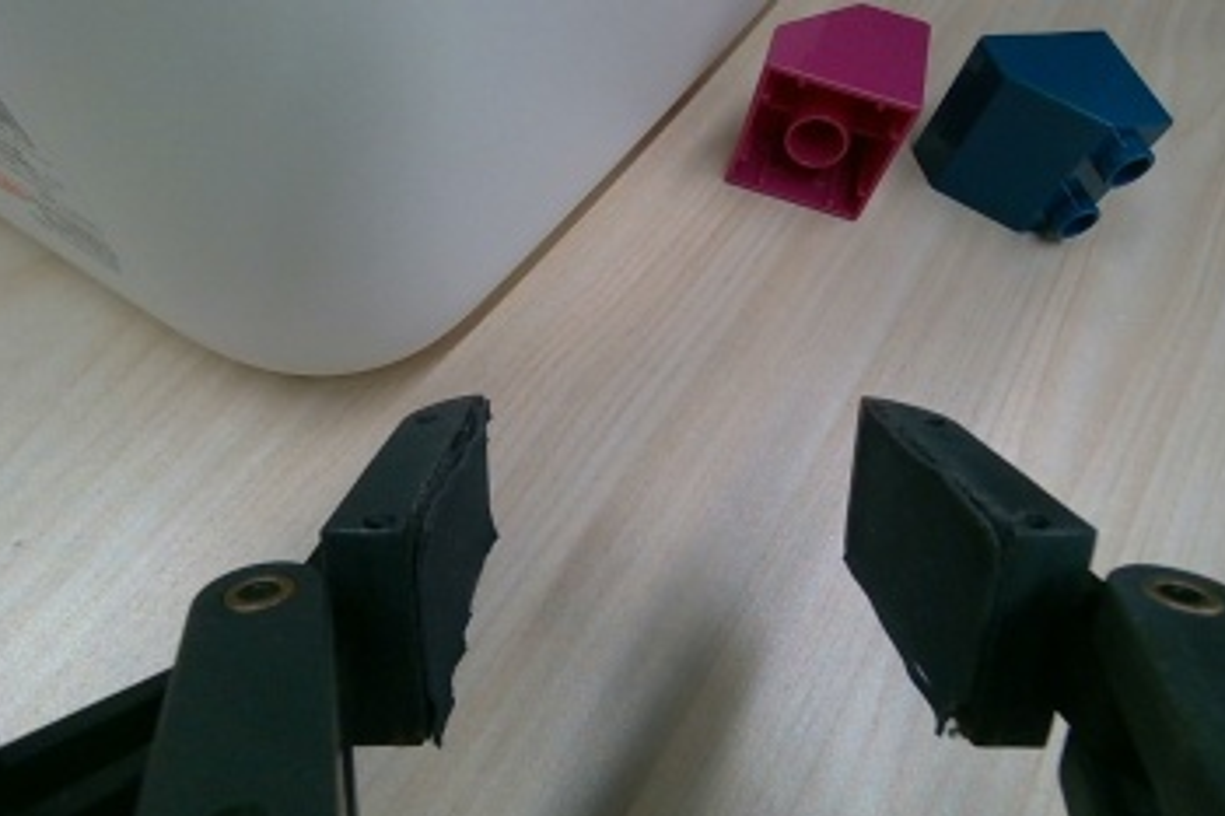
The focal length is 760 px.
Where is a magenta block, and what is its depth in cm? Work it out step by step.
Location: (838, 99)
Edges: (759, 78), (908, 129)
Size in the image = √((908 − 759)² + (129 − 78)²) = 157 px
Real size ≈ 3.1 cm
Depth = focal length × real size / size in the image = 760 × 3.1 / 157 = 15.0 cm
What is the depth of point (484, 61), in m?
0.094
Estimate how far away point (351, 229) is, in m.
0.099
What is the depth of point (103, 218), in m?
0.096
